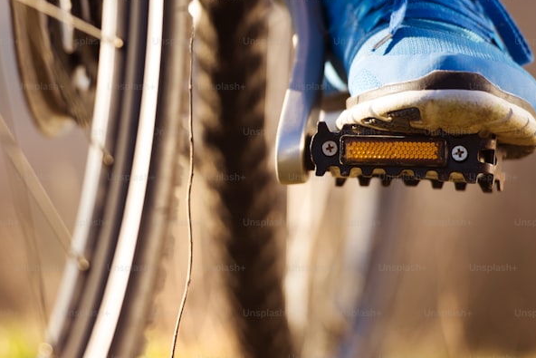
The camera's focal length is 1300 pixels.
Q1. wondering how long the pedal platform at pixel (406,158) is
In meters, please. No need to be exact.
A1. It comes to about 0.09 meters.

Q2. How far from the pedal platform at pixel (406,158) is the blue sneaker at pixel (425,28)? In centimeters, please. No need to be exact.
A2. That's roughly 7 centimeters.

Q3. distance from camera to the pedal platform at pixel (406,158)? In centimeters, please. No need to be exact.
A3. I'd estimate 64 centimeters.

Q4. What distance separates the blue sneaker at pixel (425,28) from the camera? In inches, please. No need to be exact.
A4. The camera is 26 inches from the blue sneaker at pixel (425,28).

